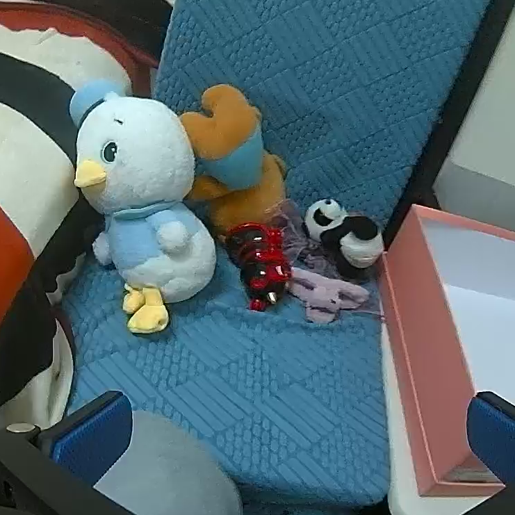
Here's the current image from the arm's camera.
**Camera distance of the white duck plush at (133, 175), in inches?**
19.7 in.

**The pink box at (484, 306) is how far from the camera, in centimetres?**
72.2 cm.

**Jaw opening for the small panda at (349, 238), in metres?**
0.070 m.

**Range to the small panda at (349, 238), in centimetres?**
67.2 cm.

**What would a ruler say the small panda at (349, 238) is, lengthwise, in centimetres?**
10.7 cm.

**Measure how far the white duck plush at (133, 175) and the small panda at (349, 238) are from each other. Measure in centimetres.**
29.2 cm.

